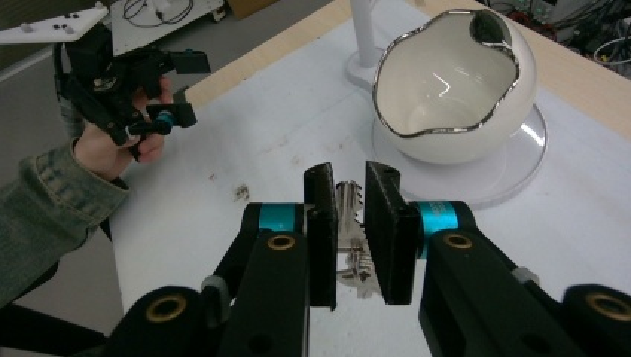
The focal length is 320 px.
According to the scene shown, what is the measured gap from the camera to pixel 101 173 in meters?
0.36

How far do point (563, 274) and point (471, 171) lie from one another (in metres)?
0.11

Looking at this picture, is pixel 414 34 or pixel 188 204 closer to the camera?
pixel 414 34

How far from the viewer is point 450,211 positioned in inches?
3.19

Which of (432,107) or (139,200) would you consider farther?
(139,200)

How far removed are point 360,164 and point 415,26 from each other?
0.23 metres

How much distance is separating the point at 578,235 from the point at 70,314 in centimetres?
148.4

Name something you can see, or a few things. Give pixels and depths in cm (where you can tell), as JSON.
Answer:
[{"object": "bowl", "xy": [453, 89], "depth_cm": 33.6}, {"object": "keys", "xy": [351, 201]}]

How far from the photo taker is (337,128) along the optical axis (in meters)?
0.39

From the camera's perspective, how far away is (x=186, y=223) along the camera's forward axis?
37.7 centimetres

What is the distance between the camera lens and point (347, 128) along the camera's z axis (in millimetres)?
384

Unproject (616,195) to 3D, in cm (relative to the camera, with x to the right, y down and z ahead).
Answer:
(25.5, 1.5, 27.1)

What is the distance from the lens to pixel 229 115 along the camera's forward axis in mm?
451

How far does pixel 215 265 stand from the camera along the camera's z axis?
34.0 cm

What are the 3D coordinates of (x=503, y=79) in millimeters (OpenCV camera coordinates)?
(156, -82, 266)

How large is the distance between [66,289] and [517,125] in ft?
5.04

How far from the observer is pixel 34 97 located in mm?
1847

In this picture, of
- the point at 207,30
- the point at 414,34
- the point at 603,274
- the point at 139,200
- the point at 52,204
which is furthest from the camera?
the point at 207,30
